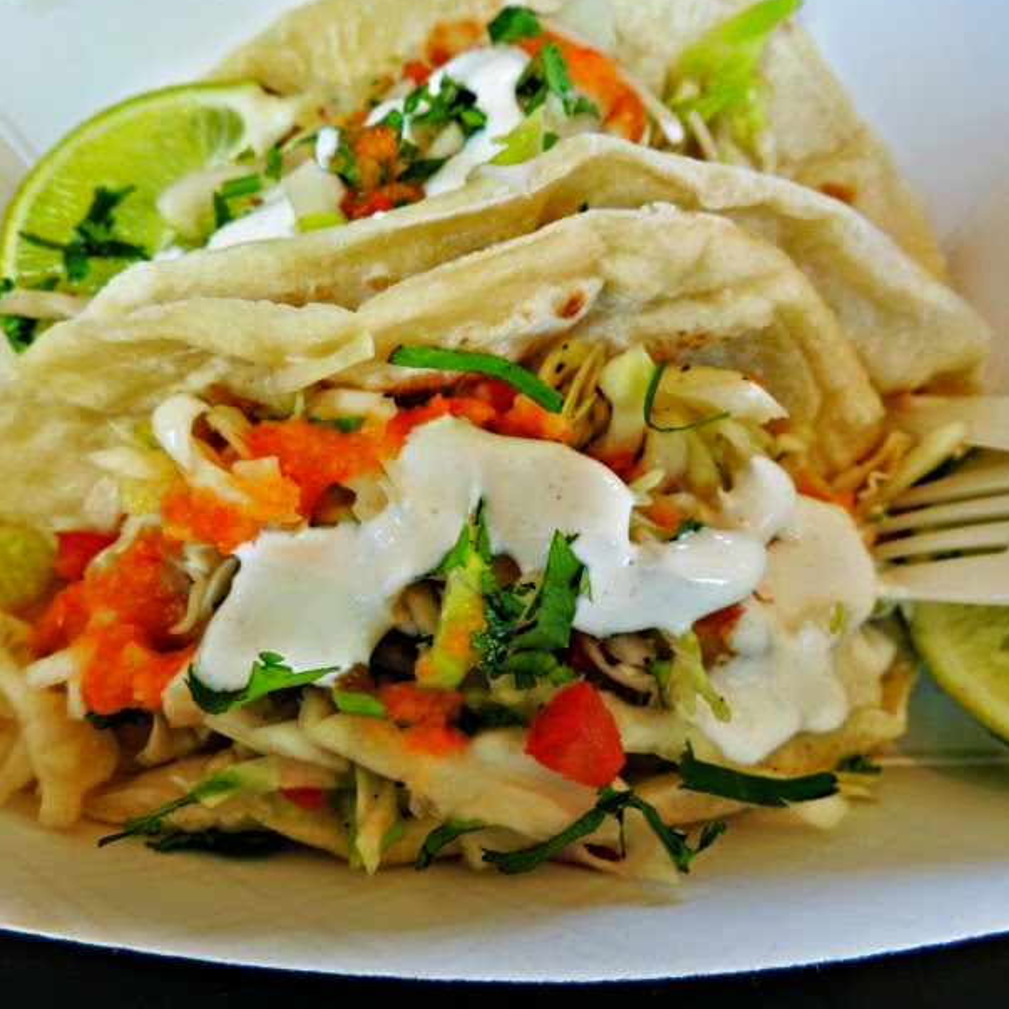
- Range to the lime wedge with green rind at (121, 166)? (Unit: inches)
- 8.3 inches
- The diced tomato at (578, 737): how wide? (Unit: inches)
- 0.6 inches
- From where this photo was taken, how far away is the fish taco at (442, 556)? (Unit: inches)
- 6.6 inches
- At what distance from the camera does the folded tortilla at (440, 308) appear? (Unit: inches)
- 6.4 inches
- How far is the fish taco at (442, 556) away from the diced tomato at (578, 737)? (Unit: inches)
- 1.3 inches
